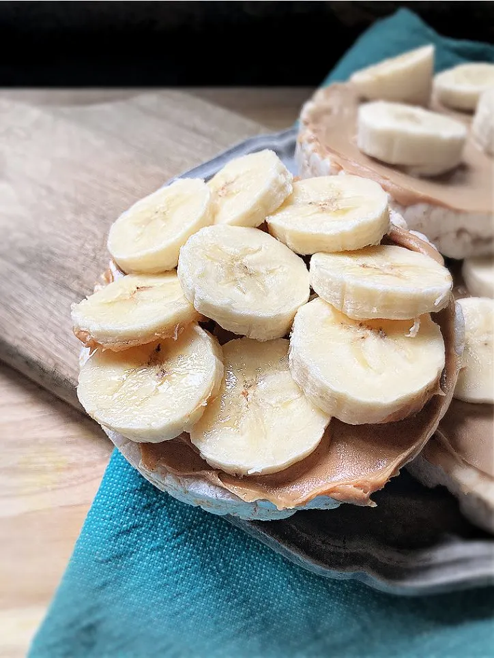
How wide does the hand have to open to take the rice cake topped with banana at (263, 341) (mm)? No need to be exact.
90 mm
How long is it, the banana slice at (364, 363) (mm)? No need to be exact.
34 mm
